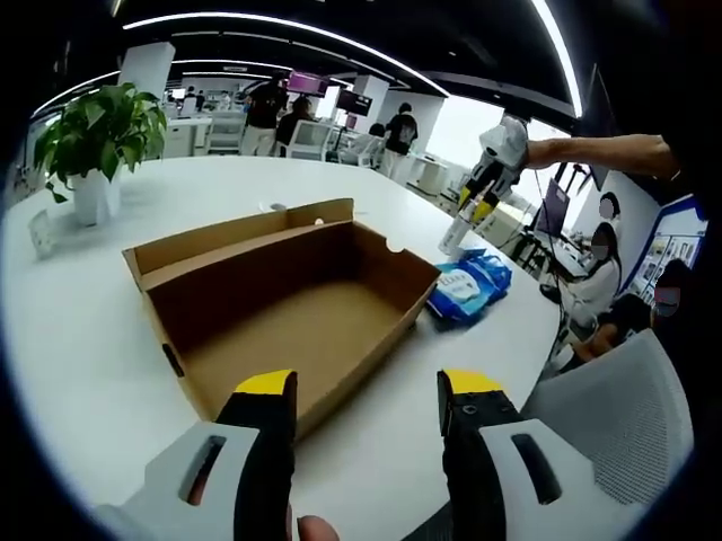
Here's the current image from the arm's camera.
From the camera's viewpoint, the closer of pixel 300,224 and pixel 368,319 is pixel 368,319.
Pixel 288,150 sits 2310 mm from the camera.
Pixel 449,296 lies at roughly 357 mm from the camera.
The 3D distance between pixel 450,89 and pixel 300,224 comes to 6049 mm.
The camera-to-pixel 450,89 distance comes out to 4263 mm.
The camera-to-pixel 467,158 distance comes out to 4483 mm.
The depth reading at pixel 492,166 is 369 mm.
